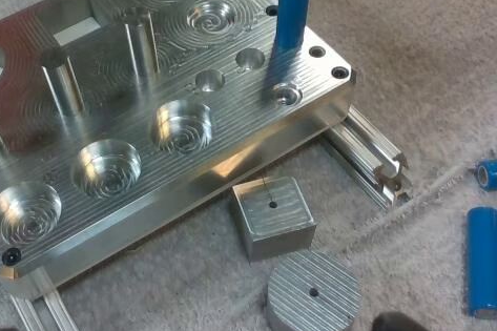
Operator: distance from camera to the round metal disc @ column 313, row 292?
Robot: 35.1 centimetres
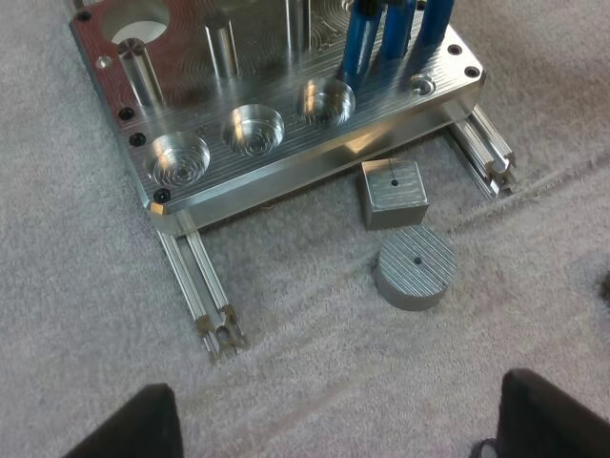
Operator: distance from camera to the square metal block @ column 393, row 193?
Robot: 39.1 centimetres
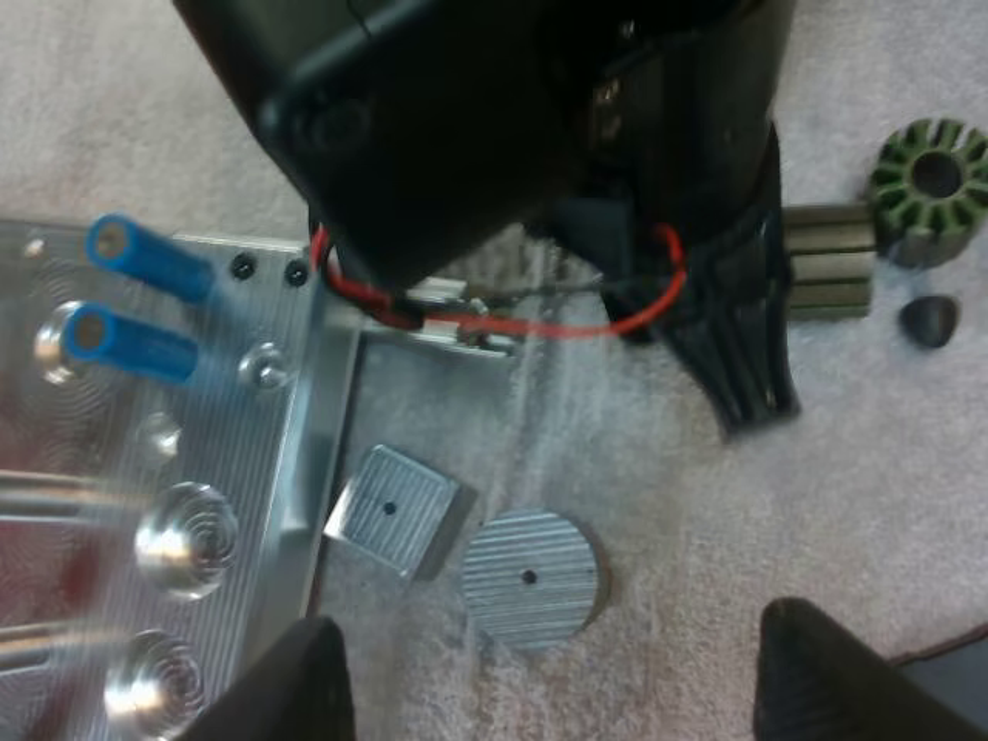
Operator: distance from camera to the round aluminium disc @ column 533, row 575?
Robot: 33.1 centimetres
